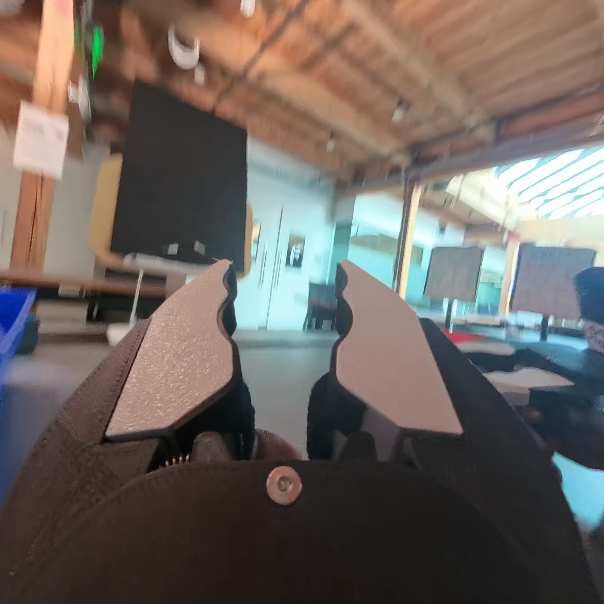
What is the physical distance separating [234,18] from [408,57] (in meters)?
1.778

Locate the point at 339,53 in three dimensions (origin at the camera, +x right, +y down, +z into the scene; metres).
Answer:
(0.389, -2.760, 3.067)

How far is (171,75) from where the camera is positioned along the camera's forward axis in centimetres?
356.3

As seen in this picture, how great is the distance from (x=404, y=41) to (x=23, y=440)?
3.676m

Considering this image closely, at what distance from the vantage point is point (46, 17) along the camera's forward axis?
6.278 feet

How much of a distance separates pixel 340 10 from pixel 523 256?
9.376ft

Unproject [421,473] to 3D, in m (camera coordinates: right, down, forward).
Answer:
(0.021, 0.030, 0.055)

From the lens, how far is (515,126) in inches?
151.99

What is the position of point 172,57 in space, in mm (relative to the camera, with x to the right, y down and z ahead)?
(-1633, -3066, 3360)

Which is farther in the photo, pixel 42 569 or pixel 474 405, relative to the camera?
pixel 474 405

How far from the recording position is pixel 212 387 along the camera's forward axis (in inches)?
2.78

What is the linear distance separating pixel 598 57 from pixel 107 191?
4.471 meters

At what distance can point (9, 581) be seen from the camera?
43 millimetres

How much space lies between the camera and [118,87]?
160.20 inches

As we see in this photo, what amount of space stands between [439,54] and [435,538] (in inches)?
164.50

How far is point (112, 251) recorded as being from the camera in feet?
1.760

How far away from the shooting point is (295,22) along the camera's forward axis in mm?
2729

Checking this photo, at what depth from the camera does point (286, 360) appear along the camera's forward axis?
598 millimetres

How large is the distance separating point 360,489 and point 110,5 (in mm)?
4522

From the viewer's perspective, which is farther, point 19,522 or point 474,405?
point 474,405

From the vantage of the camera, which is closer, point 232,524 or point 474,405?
point 232,524
